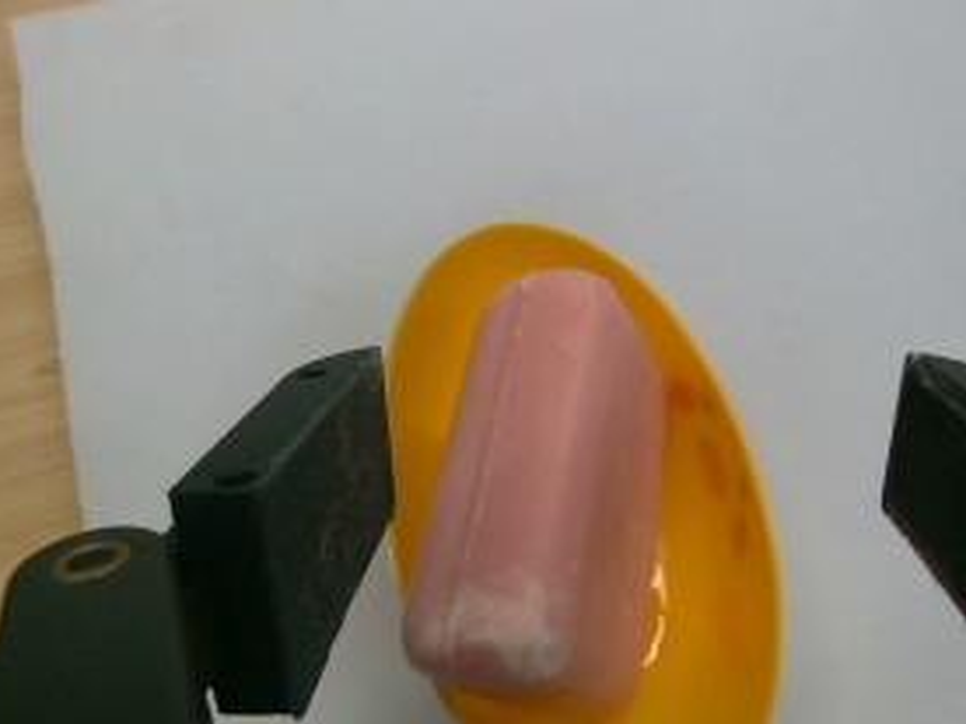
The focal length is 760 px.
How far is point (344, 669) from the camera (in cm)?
18.5
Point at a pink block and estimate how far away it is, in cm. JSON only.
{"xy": [526, 603], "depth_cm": 11.3}
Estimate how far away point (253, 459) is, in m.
0.078
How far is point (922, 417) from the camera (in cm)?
10.1
